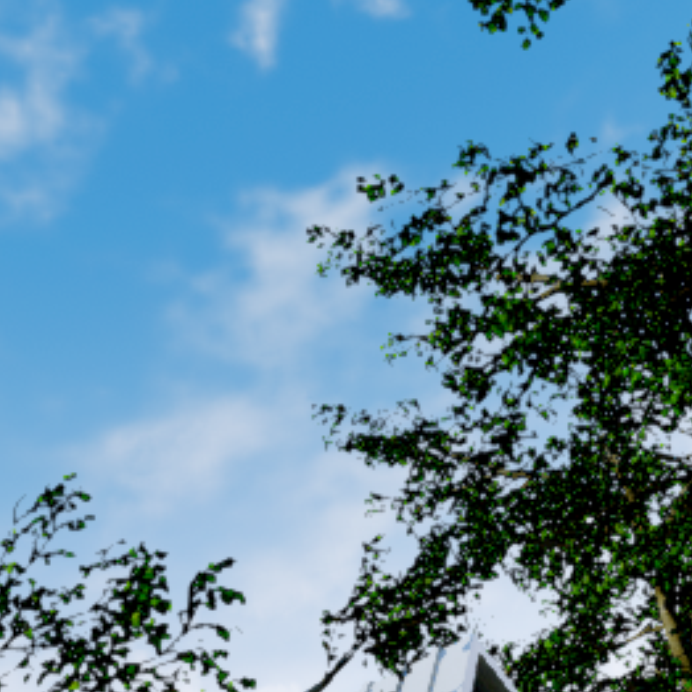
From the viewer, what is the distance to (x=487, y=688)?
9148mm

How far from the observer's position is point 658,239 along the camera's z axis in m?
9.83

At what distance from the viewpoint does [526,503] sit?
16746 millimetres

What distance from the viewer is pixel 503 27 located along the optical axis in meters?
8.78
